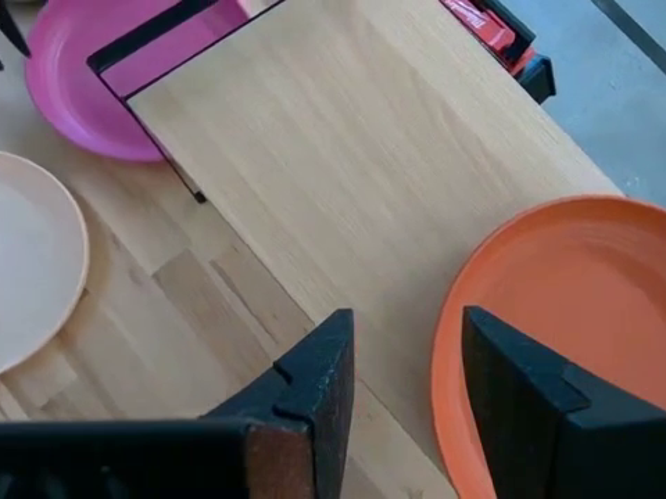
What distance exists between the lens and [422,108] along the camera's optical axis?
0.899 ft

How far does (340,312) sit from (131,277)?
33.5cm

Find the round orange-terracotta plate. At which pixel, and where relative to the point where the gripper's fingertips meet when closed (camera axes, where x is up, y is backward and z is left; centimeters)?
(609,319), offset (-2.0, -12.7, -13.3)

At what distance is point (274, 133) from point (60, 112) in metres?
0.243

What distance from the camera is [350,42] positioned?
28.1cm

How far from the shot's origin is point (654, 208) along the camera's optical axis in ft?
0.728

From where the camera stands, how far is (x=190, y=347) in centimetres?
37.9

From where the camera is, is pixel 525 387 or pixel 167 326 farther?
pixel 167 326

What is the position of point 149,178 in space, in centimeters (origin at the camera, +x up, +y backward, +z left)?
(6.3, -40.9, 16.1)

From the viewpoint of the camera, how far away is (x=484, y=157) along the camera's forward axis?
269 mm

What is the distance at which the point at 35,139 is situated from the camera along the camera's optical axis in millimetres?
411

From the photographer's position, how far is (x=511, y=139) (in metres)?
0.273

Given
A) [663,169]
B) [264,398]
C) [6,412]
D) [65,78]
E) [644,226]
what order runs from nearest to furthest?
[264,398], [644,226], [6,412], [65,78], [663,169]

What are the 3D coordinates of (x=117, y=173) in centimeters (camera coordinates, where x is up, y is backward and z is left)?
(6.6, -40.8, 18.8)

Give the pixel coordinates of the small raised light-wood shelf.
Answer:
(360, 153)

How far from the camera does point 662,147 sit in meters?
1.415

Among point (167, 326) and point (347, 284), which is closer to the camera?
point (347, 284)

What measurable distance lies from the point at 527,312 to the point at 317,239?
12.1 cm

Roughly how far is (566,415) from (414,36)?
0.278 meters
